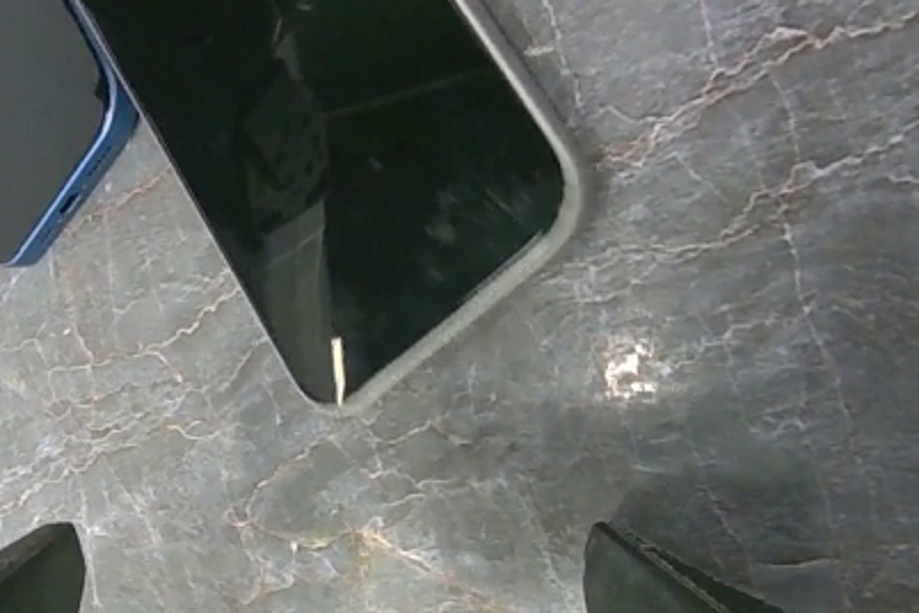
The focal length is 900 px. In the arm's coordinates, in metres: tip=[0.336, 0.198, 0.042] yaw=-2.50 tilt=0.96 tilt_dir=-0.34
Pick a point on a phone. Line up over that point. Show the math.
Phone: at (26, 110)
Spot straight below the gripper: (433, 513)
Gap right in the image ≈ -0.113 m
Gap up in the image ≈ 0.089 m
Image right, in the arm's axes = (cos(yaw), sin(yaw)) = (cos(-2.50), sin(-2.50)) = (-0.801, -0.598)
Image up, in the arm's axes = (-sin(yaw), cos(yaw)) = (0.598, -0.801)
Move = gap right × image right + gap up × image up = -0.113 × (-0.801, -0.598) + 0.089 × (0.598, -0.801) = (0.144, -0.004) m
New position = tip + move = (0.336, 0.198) + (0.144, -0.004) = (0.480, 0.194) m
Distance to move = √(0.144² + (-0.004)²) = 0.144 m
Lined up to begin with (within 0.02 m)? 0.144 ≥ 0.02, so no
